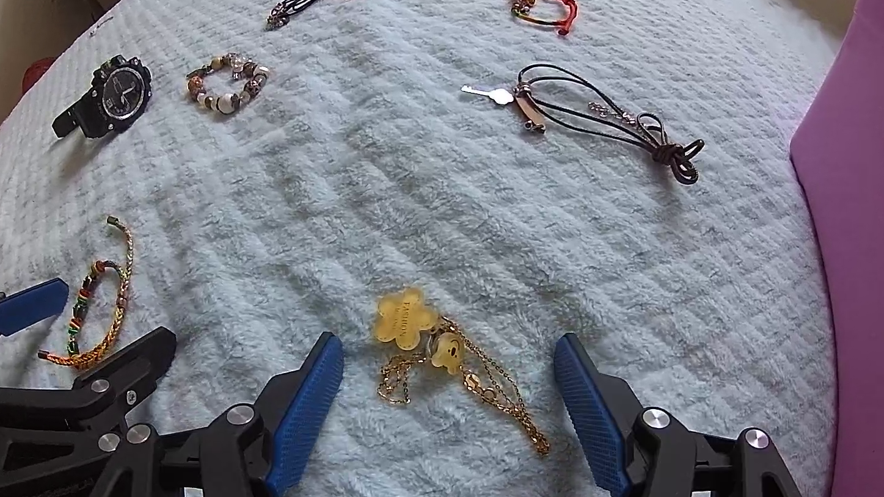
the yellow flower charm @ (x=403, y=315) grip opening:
18 millimeters.
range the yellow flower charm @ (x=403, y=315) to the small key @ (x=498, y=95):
117 millimeters.
